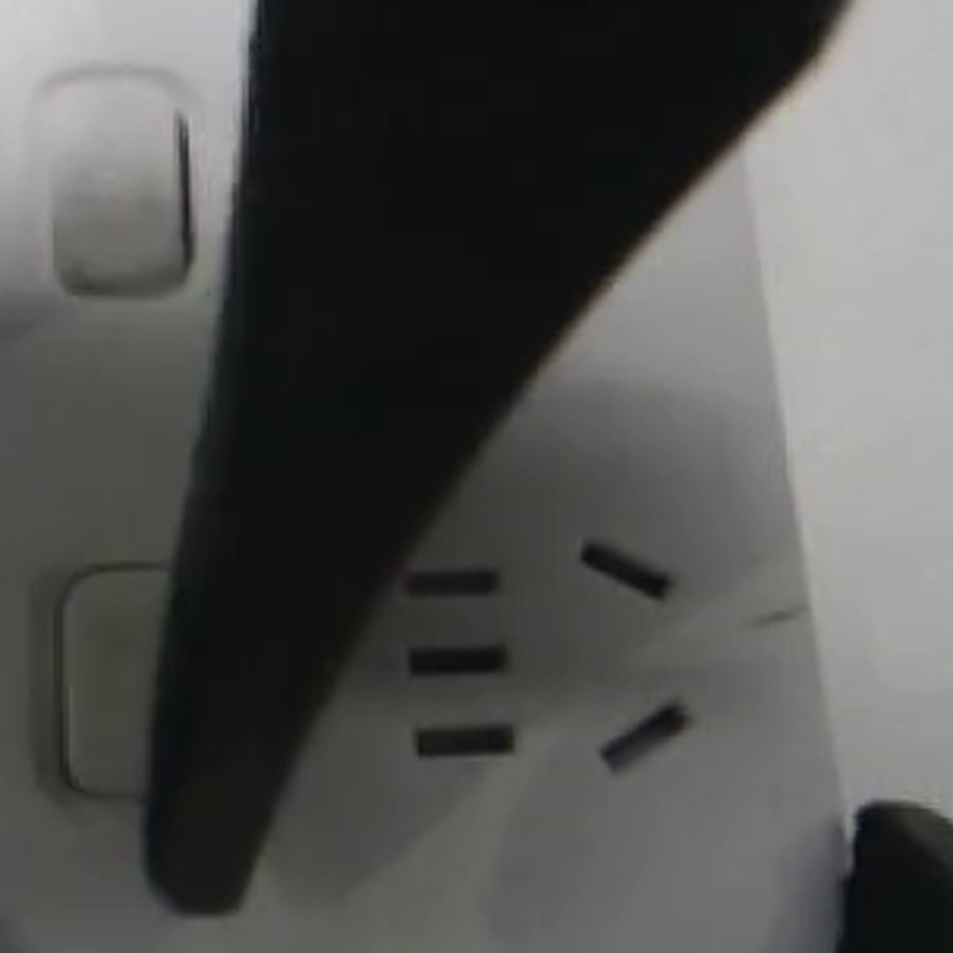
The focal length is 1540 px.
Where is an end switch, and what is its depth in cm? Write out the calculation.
Location: (108, 680)
Endpoints: (97, 797), (114, 568)
Span in pixels = sqrt((114 - 97)^2 + (797 - 568)^2) = 230 px
Physical span: about 1.8 cm
Depth = focal length * physical span / span in pixels = 1540 * 1.8 / 230 = 12.1 cm
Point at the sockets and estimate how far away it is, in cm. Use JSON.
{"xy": [514, 655], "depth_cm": 12.1}
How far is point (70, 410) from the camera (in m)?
0.124
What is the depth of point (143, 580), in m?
0.120
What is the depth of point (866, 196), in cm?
17.4
